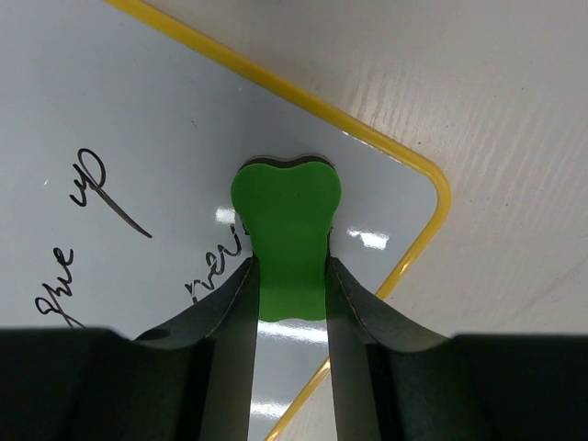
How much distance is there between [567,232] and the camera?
6.32 inches

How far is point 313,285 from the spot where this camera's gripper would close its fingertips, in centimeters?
1.5

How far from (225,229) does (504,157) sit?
12.4 cm

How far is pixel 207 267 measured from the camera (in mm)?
175

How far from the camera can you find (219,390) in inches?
2.55

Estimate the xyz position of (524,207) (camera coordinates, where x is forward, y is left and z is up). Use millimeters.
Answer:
(156, -102, 6)

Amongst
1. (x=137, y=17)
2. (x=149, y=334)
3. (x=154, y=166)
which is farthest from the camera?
(x=154, y=166)

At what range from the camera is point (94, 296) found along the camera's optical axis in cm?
18.1

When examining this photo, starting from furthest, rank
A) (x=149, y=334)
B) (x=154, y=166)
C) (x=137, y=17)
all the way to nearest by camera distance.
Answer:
(x=154, y=166) > (x=137, y=17) > (x=149, y=334)

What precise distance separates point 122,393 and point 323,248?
118 mm

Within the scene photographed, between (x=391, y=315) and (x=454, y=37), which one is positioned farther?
(x=454, y=37)

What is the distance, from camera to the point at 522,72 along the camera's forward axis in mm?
135

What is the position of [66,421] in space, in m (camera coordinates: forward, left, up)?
(0.030, 0.019, -0.017)

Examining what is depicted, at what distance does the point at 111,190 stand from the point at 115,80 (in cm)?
4.7

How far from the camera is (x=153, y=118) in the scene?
14.6 cm

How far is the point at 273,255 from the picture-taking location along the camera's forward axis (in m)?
0.150

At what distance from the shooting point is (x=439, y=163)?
0.149m

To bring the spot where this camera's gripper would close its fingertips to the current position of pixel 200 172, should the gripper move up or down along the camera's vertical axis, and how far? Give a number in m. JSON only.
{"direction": "up", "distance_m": 0.039}

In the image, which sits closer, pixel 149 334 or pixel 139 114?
pixel 149 334

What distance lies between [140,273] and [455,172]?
0.503ft

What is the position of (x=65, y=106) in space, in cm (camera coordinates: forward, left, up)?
(14.4, 9.1, 4.7)

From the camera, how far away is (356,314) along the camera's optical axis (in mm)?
88

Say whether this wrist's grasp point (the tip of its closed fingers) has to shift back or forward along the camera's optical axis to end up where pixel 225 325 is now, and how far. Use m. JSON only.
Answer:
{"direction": "back", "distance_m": 0.068}

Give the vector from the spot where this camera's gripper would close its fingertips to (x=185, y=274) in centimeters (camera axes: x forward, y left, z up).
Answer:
(2.8, 5.1, -0.8)

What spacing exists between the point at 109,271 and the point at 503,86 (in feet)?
0.628

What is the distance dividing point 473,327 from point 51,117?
21.9cm

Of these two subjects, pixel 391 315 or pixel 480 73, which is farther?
pixel 480 73
